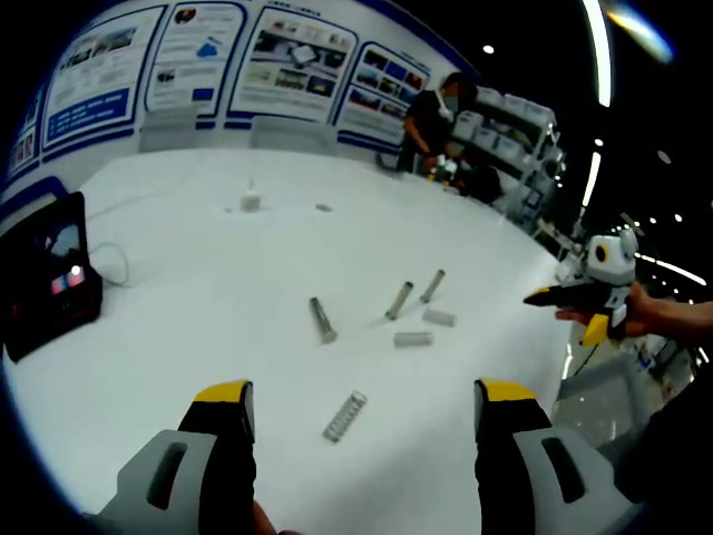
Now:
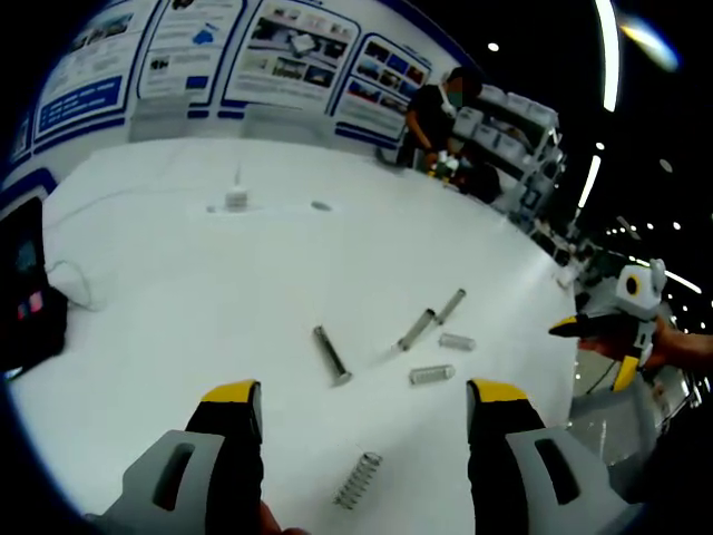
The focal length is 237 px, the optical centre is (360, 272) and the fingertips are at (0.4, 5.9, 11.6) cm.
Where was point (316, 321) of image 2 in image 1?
[312, 294]
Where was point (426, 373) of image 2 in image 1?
[408, 338]
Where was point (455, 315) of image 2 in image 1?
[439, 296]
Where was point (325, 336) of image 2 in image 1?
[321, 304]
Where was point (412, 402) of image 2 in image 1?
[396, 361]
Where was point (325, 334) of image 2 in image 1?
[321, 302]
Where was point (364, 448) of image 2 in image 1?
[351, 391]
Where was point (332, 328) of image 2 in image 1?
[327, 300]
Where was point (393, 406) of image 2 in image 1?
[378, 362]
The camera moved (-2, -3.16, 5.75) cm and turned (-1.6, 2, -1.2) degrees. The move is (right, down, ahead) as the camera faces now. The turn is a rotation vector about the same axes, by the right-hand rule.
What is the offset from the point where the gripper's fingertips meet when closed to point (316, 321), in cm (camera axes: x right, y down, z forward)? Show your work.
In image 1: (312, 294)
Lens distortion: small
With the camera's turn undone = (312, 294) rotated by (1.6, -2, 1.2) degrees = (303, 286)
Shift in y = 286 - 321 = -35 px
Pixels from centre = 286 - 272 = 14 px
Depth = (focal length * move down - pixels from centre * move ahead) / shift = (237 * (-3.16) - 14 * 5.75) / (-35) = (-748.92 - 80.5) / (-35) = -829.42 / (-35) = 23.7 cm
Right of the camera = (x - centre x) * depth / focal length = (316 - 360) * 23.7 / 237 = -4.4 cm
Down from the camera = (y - centre y) * depth / focal length = (321 - 272) * 23.7 / 237 = 4.9 cm
From the fingertips = (right, down, depth) - fingertips = (-4.4, 4.9, 23.7) - (0.4, 5.9, 11.6) = (-4.8, -1.0, 12.1) cm
Between the fingers? no
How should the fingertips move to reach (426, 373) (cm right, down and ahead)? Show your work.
In image 1: (408, 338)
Lens distortion: too large to triangulate
Depth ~ 21.7 cm
Right of the camera ~ 6.7 cm
Down from the camera ~ 10.2 cm
From the fingertips = (right, down, depth) - fingertips = (6.7, 10.2, 21.7) - (0.4, 5.9, 11.6) = (6.3, 4.3, 10.1) cm
Between the fingers? no
